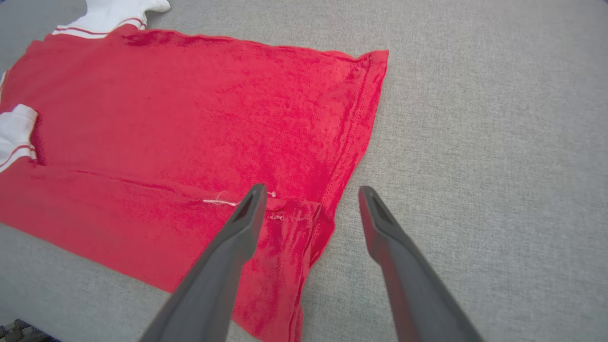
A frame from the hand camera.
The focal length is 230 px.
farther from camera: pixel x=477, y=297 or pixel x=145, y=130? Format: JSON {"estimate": "pixel x=145, y=130"}
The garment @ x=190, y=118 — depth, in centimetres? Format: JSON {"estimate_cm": 21.3}
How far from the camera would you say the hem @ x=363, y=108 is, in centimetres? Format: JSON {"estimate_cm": 19.1}
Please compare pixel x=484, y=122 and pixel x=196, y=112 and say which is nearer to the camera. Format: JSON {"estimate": "pixel x=484, y=122"}
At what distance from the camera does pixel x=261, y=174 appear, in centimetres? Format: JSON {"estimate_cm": 18.6}
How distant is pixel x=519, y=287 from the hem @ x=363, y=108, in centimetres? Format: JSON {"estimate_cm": 16.3}
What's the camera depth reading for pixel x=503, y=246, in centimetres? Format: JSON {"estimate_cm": 15.3}
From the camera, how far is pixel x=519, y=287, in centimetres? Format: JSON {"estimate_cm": 14.4}
